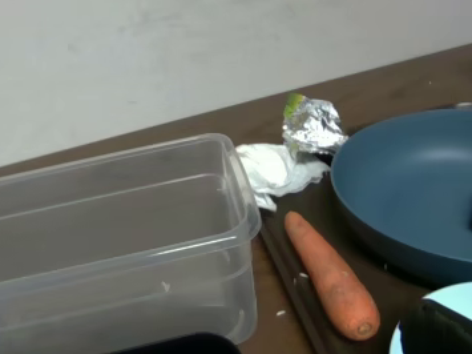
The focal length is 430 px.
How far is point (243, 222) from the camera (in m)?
0.236
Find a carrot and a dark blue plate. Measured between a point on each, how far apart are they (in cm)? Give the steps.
Carrot: at (347, 301), depth ≈ 25.9 cm
Dark blue plate: at (412, 165), depth ≈ 39.0 cm
Gap across the image ≈ 13.4 cm
Depth gap = 39.0 - 25.9 = 13.1 cm
Straight-line distance = √(gap across the image² + depth gap²) = √(13.4² + 13.1²) = 18.7 cm
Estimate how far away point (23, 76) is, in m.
0.555
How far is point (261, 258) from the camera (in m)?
0.342
